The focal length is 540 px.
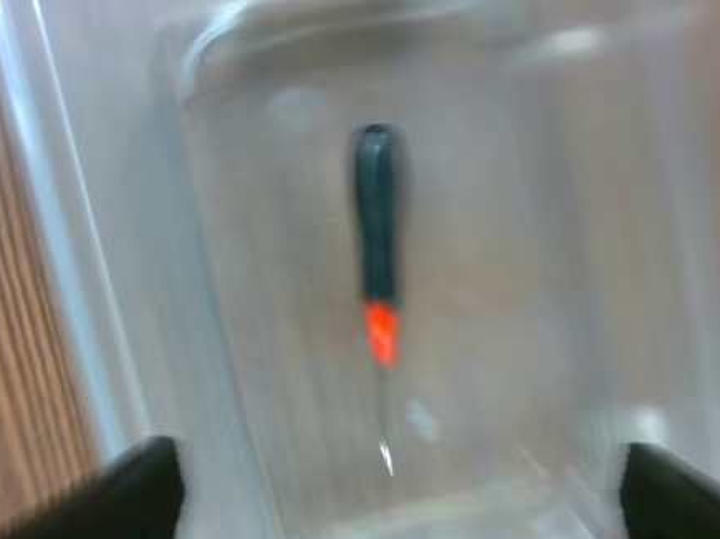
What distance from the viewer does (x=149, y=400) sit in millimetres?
240

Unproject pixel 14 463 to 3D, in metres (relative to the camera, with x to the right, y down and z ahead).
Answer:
(-0.149, 0.085, 0.244)

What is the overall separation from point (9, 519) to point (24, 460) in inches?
1.12

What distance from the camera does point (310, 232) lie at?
0.232m

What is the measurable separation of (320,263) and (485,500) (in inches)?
5.27

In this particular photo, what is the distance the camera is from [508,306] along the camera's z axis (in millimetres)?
236

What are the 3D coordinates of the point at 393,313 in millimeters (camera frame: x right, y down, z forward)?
(15, 19, 235)

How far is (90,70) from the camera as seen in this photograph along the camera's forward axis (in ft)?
0.739

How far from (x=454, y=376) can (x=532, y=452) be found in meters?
0.053

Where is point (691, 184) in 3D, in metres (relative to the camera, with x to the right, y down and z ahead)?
(0.149, -0.038, 0.230)

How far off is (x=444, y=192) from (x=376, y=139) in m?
0.037

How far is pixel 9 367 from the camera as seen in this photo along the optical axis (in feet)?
0.783

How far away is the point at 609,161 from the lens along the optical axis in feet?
0.750

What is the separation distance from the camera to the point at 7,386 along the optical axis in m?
0.240

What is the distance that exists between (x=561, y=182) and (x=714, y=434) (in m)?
0.143

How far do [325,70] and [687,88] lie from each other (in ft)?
0.521

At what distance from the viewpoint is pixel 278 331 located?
0.237 meters

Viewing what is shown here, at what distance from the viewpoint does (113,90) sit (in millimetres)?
226
